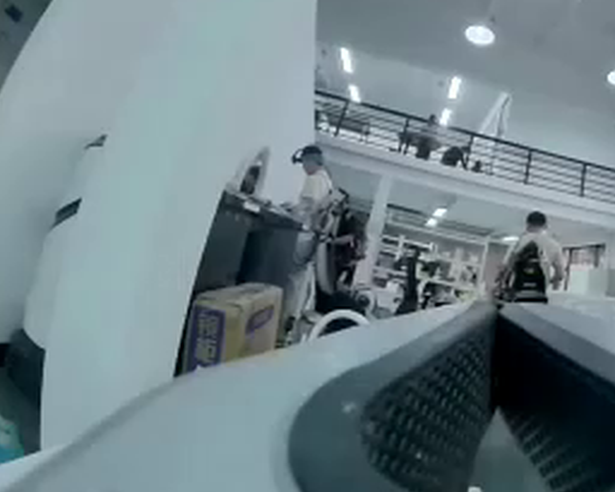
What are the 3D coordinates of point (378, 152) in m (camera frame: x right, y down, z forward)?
(1.154, -1.593, 6.220)

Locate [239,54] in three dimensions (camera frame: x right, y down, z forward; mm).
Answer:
(-186, -420, 818)

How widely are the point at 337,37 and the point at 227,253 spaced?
20.226 ft

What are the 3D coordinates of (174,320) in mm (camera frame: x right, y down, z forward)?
(-324, 183, 983)

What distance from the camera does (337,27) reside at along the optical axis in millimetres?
6282

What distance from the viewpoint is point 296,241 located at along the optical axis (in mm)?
2526

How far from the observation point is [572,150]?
5482mm

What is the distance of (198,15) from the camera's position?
2.705ft

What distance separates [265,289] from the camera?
1.719m

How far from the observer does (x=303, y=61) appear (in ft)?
11.408

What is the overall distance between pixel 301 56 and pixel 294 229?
6.468ft

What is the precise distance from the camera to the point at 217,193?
39.32 inches

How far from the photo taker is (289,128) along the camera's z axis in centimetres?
384.7

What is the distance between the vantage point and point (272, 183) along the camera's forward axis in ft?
13.014
